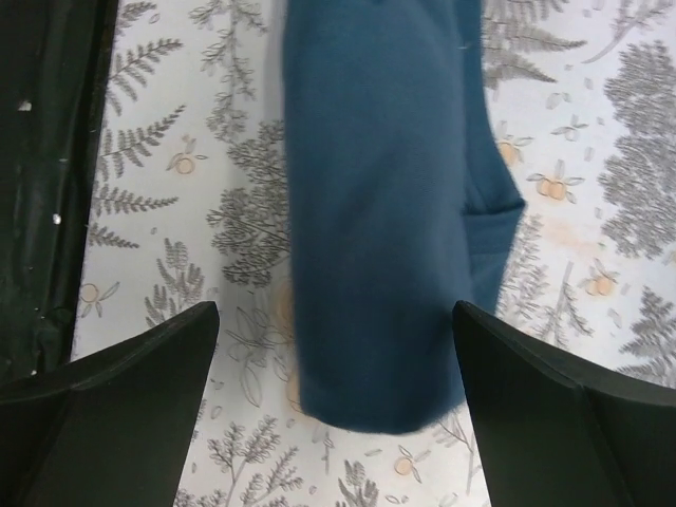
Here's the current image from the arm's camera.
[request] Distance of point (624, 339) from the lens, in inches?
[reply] I'd say 9.3 in.
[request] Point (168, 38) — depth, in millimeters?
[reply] Roughly 190 mm from the viewpoint.
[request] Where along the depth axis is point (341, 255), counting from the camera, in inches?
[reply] 5.9 in, roughly.
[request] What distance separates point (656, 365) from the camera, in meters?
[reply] Somewhere near 0.240 m.
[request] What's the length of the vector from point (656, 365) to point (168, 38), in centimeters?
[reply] Estimated: 31.6 cm.
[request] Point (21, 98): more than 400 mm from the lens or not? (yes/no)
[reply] No.
